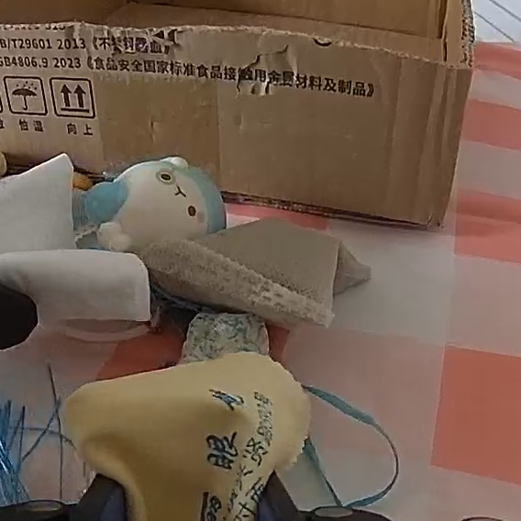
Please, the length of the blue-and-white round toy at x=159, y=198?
5.0 centimeters
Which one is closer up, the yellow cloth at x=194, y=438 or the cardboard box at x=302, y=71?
the yellow cloth
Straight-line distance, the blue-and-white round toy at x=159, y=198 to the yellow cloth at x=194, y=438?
12.6 centimeters
